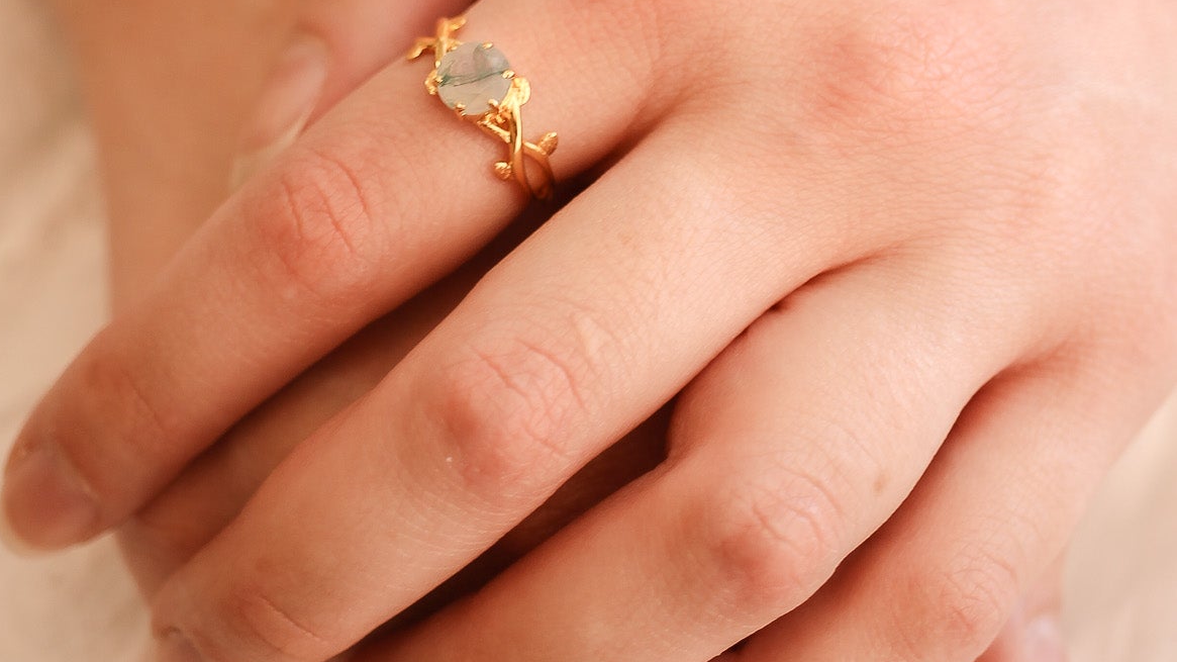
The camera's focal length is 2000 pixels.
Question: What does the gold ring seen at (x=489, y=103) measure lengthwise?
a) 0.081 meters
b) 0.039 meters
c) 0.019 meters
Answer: c)

